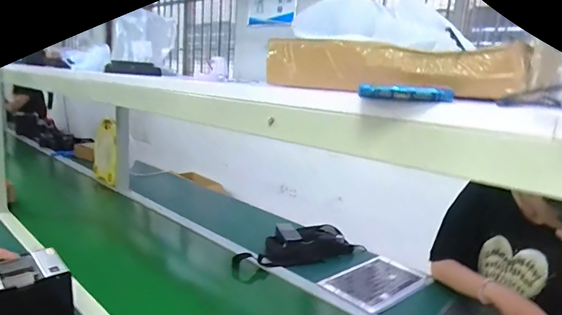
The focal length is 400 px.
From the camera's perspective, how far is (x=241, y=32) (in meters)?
2.391

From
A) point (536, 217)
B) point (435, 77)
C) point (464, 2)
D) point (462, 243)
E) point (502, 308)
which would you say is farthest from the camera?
point (464, 2)

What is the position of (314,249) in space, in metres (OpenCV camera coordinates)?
(0.100, 0.275, 1.202)

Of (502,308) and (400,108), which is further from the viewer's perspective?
(502,308)

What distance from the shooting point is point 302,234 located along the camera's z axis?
4.214 feet

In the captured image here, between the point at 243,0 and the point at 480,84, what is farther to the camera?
the point at 243,0

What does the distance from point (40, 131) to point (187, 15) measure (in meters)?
1.060

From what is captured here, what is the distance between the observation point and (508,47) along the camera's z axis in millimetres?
430

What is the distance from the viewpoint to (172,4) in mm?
2211

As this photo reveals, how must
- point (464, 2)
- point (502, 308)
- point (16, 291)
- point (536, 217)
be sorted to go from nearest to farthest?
point (16, 291) < point (502, 308) < point (536, 217) < point (464, 2)

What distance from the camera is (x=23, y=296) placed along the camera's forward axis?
0.697 meters

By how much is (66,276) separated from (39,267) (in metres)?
0.060

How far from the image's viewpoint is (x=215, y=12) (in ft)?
7.754

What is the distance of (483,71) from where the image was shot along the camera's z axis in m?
0.450

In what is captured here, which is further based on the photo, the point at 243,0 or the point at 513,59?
the point at 243,0

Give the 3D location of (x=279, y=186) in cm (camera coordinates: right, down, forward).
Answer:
(-0.9, 21.5, 293.8)

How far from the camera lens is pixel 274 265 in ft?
3.642

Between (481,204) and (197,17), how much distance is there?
196.1 centimetres

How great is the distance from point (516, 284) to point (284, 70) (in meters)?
0.861

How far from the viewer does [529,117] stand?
0.285 meters

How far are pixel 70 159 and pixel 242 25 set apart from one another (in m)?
1.207

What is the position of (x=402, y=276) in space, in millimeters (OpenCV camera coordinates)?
(325, 317, 1072)

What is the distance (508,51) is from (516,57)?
12mm
